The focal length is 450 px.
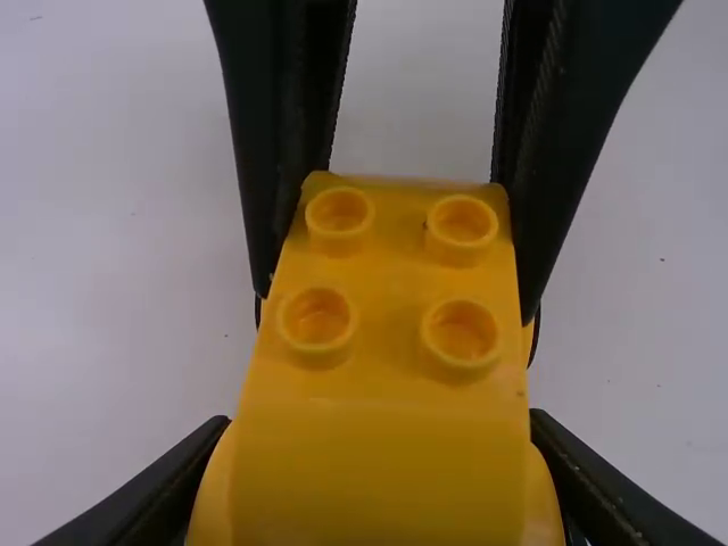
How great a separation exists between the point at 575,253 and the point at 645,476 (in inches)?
2.45

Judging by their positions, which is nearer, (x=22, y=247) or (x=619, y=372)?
(x=619, y=372)

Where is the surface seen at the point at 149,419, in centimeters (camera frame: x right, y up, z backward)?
(-5.3, -3.4, -10.5)

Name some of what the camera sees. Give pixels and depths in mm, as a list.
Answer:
- taxi (399, 369): 54 mm

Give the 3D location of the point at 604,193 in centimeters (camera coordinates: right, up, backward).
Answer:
(7.7, 2.8, -14.7)

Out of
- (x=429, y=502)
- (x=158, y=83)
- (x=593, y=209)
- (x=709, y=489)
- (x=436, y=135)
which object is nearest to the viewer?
(x=429, y=502)

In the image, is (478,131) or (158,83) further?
(158,83)

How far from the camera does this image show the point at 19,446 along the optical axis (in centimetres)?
10.2

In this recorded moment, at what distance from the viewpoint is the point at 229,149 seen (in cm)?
16.1

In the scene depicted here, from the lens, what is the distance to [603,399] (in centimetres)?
10.7

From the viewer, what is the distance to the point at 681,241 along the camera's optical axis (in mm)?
135

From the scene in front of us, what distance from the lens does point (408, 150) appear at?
0.524 feet

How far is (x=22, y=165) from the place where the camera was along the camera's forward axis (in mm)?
157

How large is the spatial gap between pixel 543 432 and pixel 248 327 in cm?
7.7

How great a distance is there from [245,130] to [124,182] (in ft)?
0.379

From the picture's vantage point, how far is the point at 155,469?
67 millimetres

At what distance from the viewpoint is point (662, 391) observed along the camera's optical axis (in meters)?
0.108

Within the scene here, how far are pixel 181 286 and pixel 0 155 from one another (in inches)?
3.92
